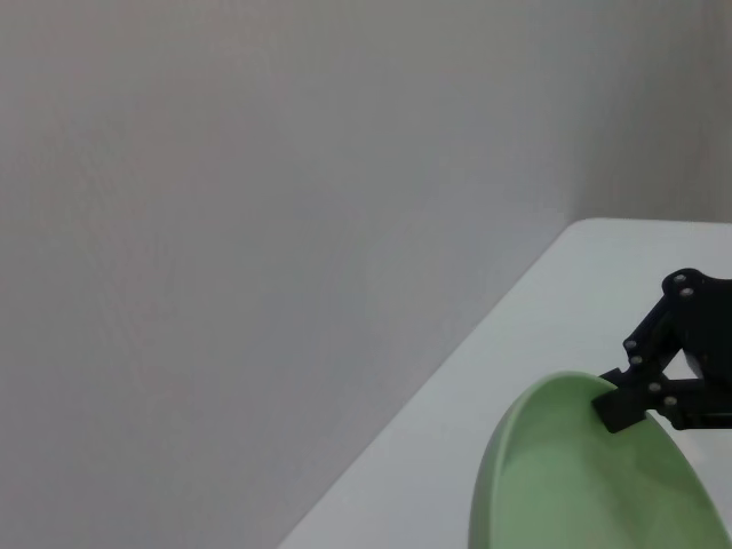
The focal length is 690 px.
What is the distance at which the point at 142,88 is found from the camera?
0.395 meters

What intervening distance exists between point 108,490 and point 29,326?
0.374 feet

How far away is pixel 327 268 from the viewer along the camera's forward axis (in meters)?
0.507

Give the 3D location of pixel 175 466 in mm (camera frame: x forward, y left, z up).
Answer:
(450, 117, -121)

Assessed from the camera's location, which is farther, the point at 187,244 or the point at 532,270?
the point at 532,270

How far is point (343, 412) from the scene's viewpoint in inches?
21.33

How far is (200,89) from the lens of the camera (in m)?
0.419

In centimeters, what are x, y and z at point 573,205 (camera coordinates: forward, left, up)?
(72.3, -22.2, 7.5)

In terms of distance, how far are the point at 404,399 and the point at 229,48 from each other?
31.3 centimetres

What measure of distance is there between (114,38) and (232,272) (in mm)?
155

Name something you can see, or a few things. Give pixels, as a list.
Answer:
- plate [583, 480]

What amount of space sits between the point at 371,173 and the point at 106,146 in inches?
7.85

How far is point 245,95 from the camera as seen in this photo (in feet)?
1.441

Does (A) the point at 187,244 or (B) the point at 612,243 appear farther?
(B) the point at 612,243

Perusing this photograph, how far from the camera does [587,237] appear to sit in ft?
2.345

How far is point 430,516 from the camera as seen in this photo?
473mm

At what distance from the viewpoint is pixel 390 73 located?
51.8 centimetres
